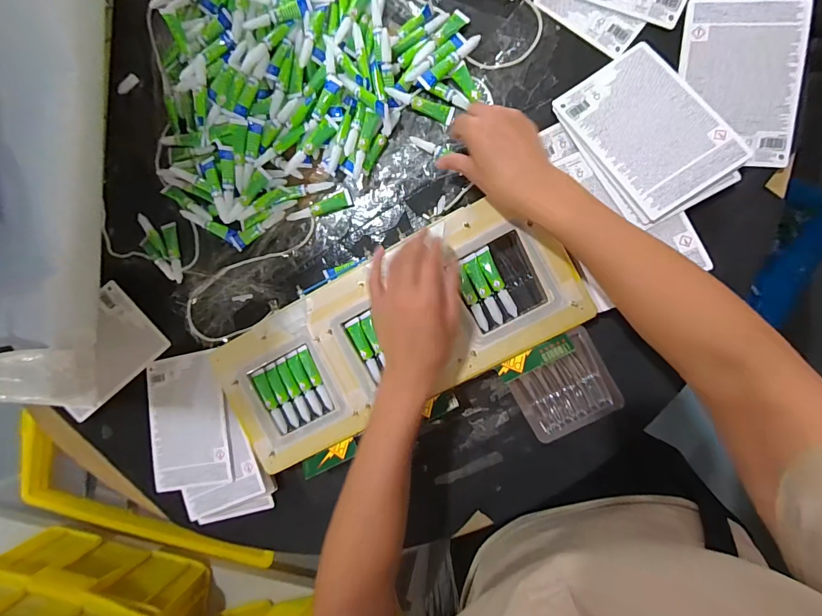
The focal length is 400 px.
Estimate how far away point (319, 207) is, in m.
0.485
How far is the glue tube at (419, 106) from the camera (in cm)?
46.6
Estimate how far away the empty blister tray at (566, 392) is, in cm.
45.5
